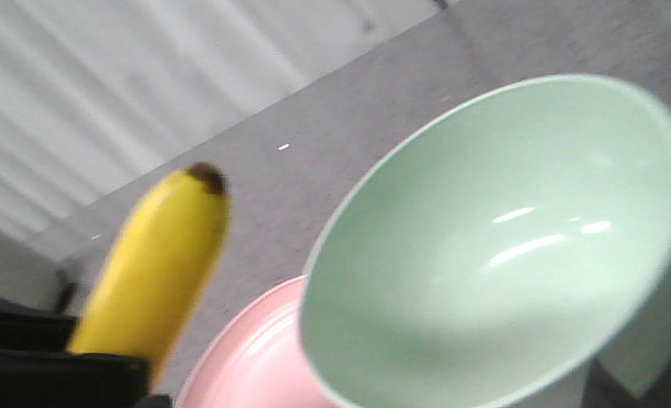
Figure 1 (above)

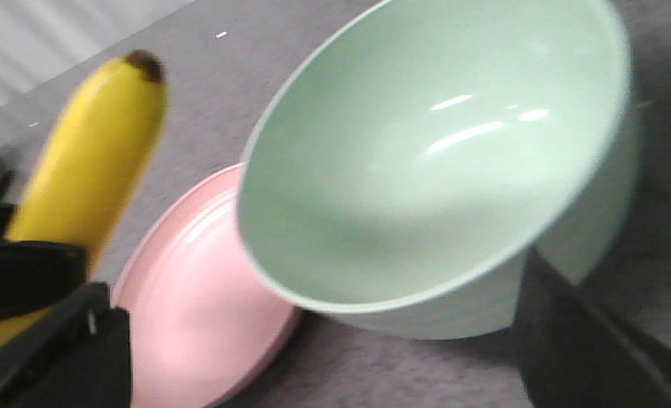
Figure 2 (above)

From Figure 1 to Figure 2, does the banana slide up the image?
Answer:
Yes.
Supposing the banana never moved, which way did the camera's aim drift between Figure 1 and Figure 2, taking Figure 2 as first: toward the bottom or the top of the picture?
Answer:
The top.
